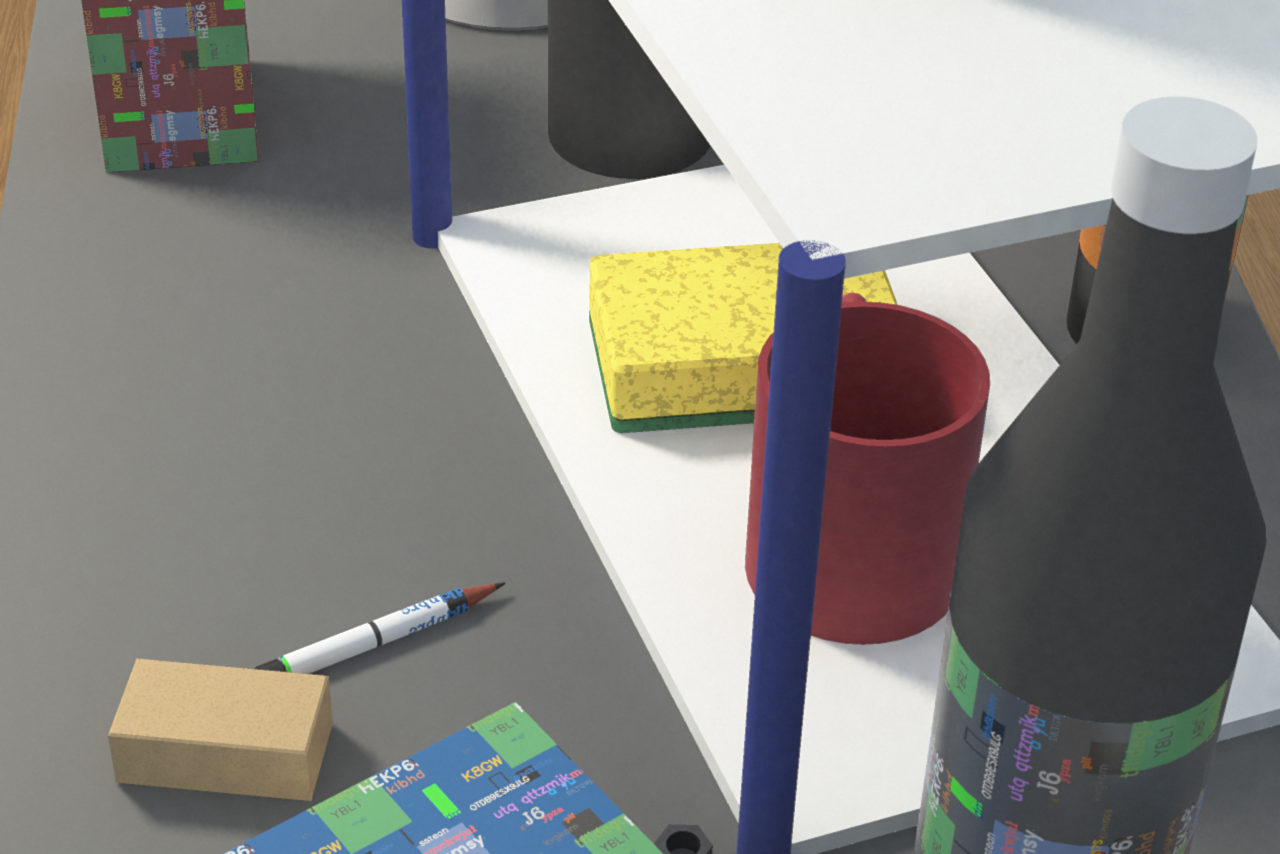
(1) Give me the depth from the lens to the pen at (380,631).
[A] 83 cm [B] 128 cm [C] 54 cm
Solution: [A] 83 cm
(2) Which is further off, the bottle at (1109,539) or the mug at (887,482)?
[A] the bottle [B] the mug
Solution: [B] the mug
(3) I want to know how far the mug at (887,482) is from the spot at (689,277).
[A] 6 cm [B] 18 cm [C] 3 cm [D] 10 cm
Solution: [B] 18 cm
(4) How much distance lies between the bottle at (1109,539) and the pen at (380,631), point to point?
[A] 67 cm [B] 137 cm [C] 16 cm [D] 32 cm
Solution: [D] 32 cm
